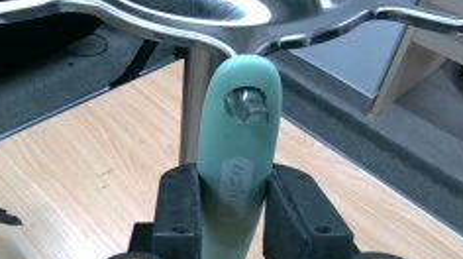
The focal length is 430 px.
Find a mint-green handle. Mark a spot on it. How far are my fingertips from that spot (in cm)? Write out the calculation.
Where the fingertips would meet: pixel (229, 197), depth ~ 11.2 cm
Mint-green handle: pixel (234, 159), depth ~ 9.7 cm
Ahead = object depth - fingertip depth = 9.7 - 11.2 = -1.5 cm
Right of the fingertips ~ 0.0 cm
Down from the fingertips ~ -0.9 cm
Straight-line distance = sqrt(ahead**2 + right**2 + down**2) = sqrt((-1.5)**2 + 0.0**2 + (-0.9)**2) = 1.7 cm
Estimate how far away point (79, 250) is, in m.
0.501
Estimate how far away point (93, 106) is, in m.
0.674
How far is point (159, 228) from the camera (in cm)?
7.8
